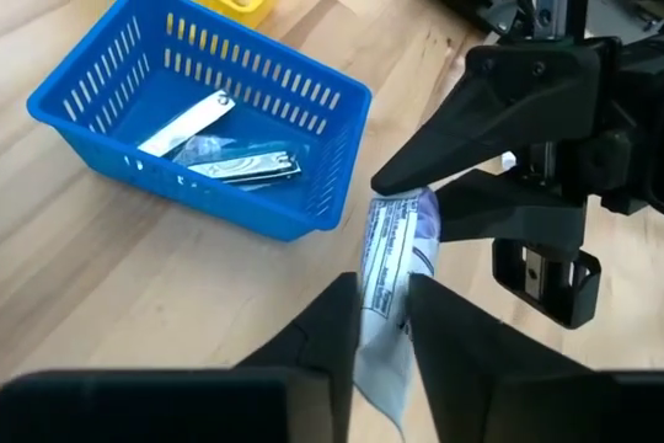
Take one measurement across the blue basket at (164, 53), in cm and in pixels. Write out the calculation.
Physical size: about 15.0 cm
Opposite edges: (67, 58), (353, 166)
Apparent size = sqrt((353 - 67)^2 + (166 - 58)^2) = 306 px
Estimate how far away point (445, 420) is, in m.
0.08
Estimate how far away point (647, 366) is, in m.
0.34
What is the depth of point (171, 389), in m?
0.04
